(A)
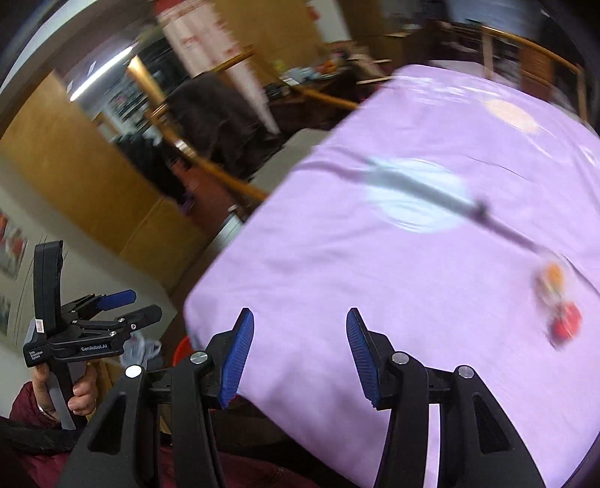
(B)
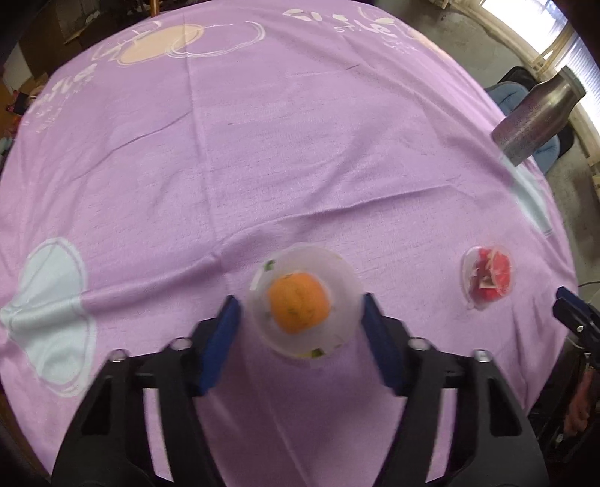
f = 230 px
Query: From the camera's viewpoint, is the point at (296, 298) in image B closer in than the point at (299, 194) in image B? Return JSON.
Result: {"estimate": true}
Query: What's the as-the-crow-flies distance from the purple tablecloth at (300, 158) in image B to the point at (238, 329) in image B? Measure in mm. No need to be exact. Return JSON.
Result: {"estimate_mm": 126}
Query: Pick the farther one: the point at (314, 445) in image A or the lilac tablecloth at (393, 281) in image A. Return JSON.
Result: {"estimate": "lilac tablecloth at (393, 281) in image A"}
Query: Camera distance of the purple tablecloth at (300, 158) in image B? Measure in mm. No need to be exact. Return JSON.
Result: {"estimate_mm": 165}
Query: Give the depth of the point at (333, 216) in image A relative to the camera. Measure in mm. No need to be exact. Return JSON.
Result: {"estimate_mm": 311}
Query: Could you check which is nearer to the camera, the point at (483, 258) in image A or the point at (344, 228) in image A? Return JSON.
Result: {"estimate": "point at (483, 258) in image A"}
